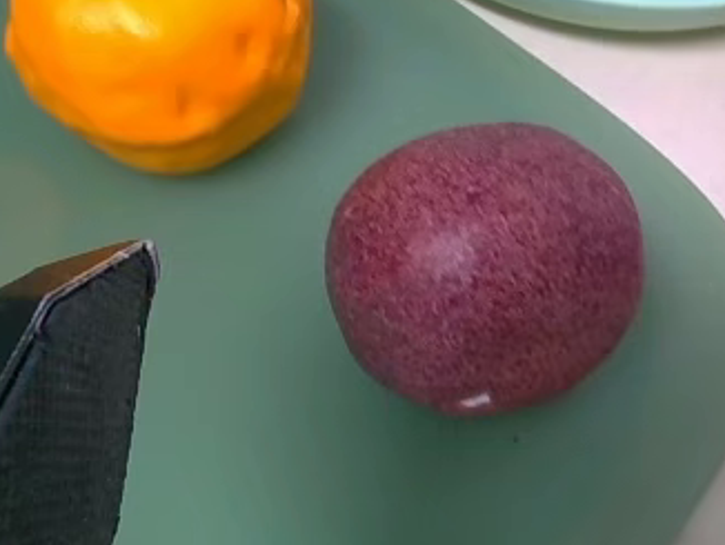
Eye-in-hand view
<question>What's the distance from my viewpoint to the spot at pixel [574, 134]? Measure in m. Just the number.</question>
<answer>0.245</answer>
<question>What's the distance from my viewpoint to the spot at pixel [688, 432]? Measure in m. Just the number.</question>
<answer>0.197</answer>
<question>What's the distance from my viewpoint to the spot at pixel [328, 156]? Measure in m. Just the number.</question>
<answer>0.234</answer>
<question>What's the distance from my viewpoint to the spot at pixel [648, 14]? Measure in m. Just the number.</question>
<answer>0.255</answer>
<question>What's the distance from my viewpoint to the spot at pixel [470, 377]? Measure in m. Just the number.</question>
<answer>0.163</answer>
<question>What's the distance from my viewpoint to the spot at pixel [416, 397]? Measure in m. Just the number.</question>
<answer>0.171</answer>
